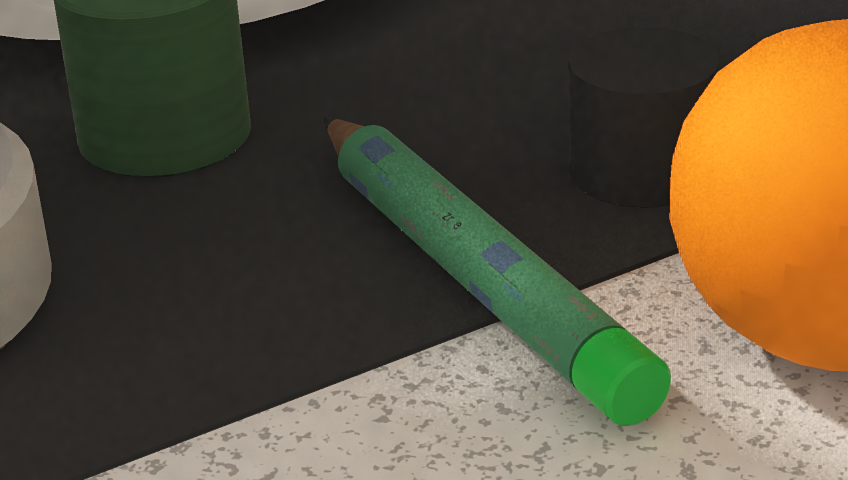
I'd like to know the distance between point 319,147 and the marker @ 504,275.
(1) 10 centimeters
(2) 14 centimeters
(3) 20 centimeters
(4) 7 centimeters
-> (1) 10 centimeters
I'd like to know the distance between point 18,5 and point 608,341.
(1) 25 centimeters
(2) 11 centimeters
(3) 17 centimeters
(4) 38 centimeters
-> (1) 25 centimeters
I'd like to know the distance between point 586,382 and point 269,269.
(1) 4 centimeters
(2) 2 centimeters
(3) 10 centimeters
(4) 1 centimeter
-> (3) 10 centimeters
